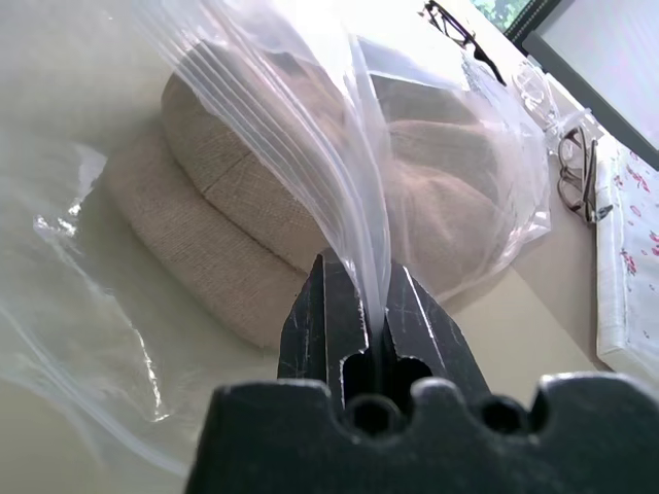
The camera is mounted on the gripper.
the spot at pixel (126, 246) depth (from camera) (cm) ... 14
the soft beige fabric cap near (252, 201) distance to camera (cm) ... 14
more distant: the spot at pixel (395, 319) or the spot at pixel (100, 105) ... spot at pixel (100, 105)
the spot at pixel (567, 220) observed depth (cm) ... 35
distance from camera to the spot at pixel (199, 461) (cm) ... 5
